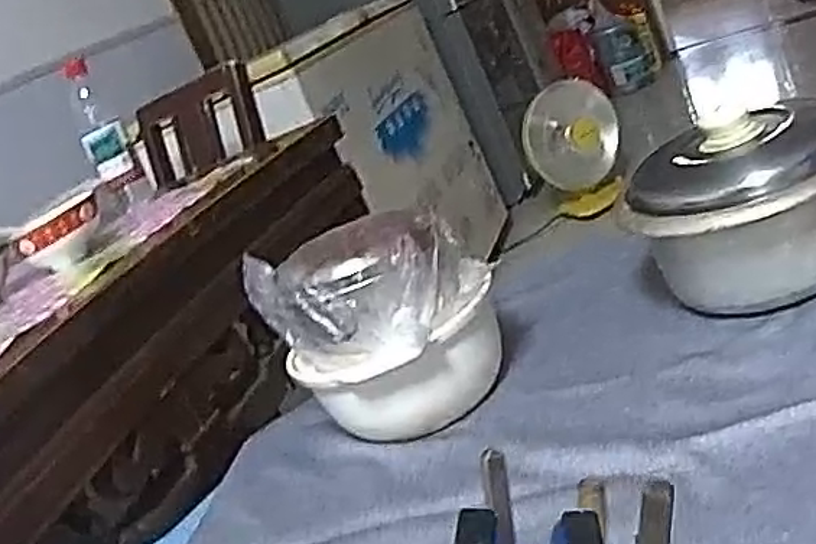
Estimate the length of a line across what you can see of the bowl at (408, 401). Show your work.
Real span ≈ 15.2 cm
Edge pixels: (323, 408), (500, 334)
Span in pixels = √((500 - 323)² + (408 - 334)²) = 192 px
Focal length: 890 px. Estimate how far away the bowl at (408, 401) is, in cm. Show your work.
Depth = focal length · real span / span in pixels = 890 · 15.2 / 192 = 70.5 cm
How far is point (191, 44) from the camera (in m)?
2.62
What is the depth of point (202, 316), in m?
0.83
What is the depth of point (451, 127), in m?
2.76
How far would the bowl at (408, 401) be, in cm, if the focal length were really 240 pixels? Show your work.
Depth = focal length · real span / span in pixels = 240 · 15.2 / 192 = 19.0 cm
